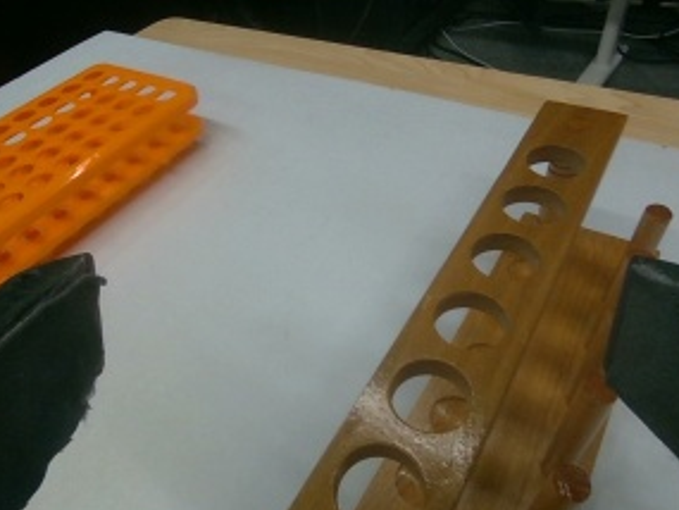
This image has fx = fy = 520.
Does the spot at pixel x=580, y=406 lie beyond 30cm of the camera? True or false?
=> false
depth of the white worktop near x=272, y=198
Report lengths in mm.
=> 349mm
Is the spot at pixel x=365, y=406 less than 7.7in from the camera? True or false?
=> true
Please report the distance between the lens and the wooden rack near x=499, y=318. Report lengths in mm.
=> 169mm
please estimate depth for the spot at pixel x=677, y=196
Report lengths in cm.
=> 31.4cm
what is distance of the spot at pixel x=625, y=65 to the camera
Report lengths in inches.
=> 62.7in
